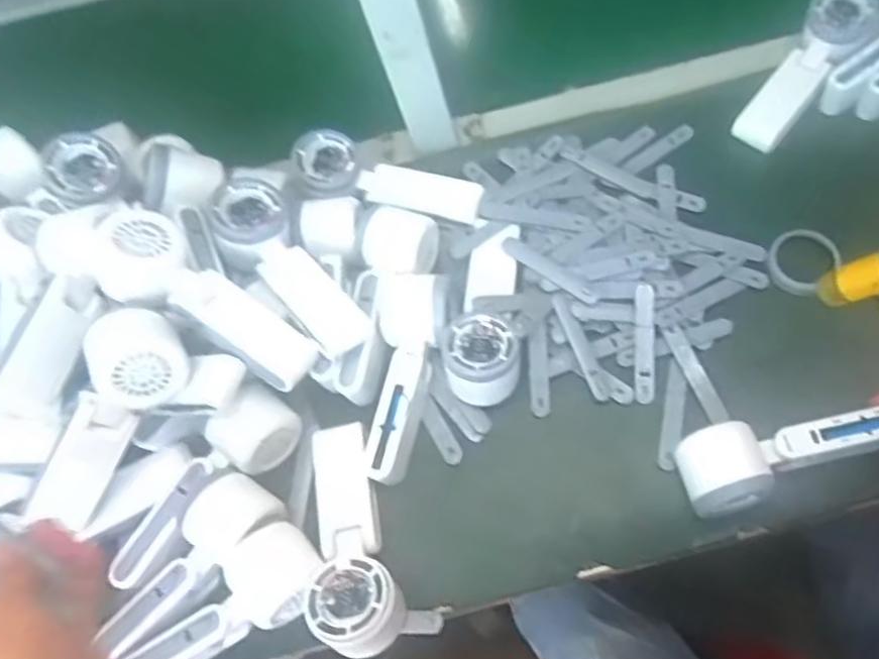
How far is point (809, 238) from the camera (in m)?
0.573
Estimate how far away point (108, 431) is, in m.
0.459
